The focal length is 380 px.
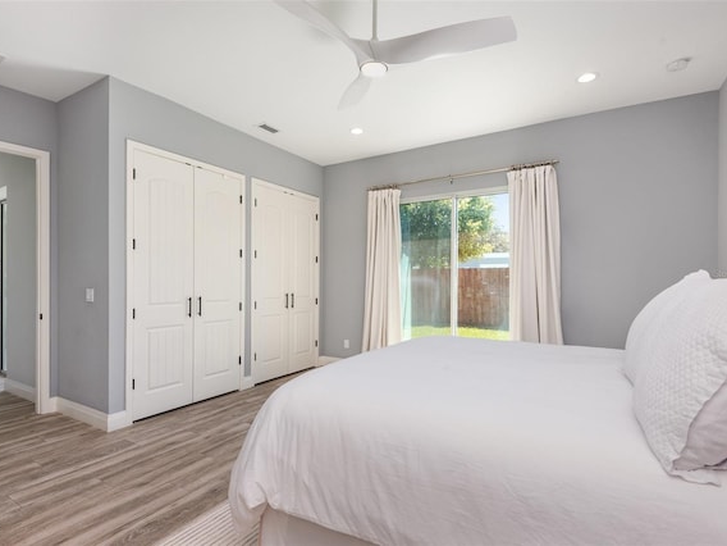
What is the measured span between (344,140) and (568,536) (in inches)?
162

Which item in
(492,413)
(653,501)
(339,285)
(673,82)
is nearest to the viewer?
(653,501)

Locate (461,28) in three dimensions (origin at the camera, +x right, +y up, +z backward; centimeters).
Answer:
(48, 121, -190)

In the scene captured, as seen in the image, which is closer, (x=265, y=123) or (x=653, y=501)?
(x=653, y=501)

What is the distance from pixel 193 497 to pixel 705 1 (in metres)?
4.01

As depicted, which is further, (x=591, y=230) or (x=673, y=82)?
(x=591, y=230)

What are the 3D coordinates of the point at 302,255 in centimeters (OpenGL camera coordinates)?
(-81, 23, -499)

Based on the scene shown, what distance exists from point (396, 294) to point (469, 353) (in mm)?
2451

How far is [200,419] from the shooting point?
10.4ft

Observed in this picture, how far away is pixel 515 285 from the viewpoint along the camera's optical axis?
4033 millimetres

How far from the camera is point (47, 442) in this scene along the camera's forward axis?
2.68 metres

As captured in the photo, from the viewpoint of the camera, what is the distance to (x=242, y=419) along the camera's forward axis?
3.21m

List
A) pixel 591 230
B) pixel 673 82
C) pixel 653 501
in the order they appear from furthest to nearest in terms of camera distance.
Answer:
pixel 591 230
pixel 673 82
pixel 653 501

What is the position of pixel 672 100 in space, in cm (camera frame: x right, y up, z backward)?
(270, 151, -343)

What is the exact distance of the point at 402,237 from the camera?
4886 mm

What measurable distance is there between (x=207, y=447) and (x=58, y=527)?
3.15 feet

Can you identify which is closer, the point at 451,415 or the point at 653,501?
the point at 653,501

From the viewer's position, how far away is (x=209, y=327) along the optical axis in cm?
371

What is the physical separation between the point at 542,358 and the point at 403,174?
3.19 meters

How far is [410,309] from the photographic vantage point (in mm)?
4815

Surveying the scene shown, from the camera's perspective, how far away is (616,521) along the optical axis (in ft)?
3.14

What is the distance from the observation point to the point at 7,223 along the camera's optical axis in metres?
3.93

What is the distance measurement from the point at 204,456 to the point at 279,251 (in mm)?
2567
